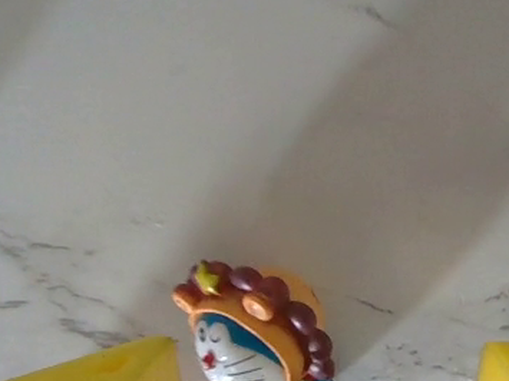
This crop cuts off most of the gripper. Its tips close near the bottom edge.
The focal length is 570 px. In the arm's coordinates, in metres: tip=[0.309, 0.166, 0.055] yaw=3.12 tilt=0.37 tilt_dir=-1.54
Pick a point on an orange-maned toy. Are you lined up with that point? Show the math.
Orange-maned toy: at (257, 354)
Going straight down, the gripper lands at: (333, 289)
Gap right in the image ≈ -0.015 m
Gap up in the image ≈ -0.006 m
Image right, in the arm's axes = (cos(yaw), sin(yaw)) = (cos(3.12), sin(3.12)) = (-1.000, 0.022)
Image up, in the arm's axes = (-sin(yaw), cos(yaw)) = (-0.022, -1.000)
Move = gap right × image right + gap up × image up = -0.015 × (-1.000, 0.022) + (-0.006) × (-0.022, -1.000) = (0.015, 0.006) m
Target = tip + move = (0.309, 0.166) + (0.015, 0.006) = (0.324, 0.172) m
Length of the move = √(0.015² + 0.006²) = 0.016 m
Lined up (within 0.02 m)? 0.016 < 0.02, so yes
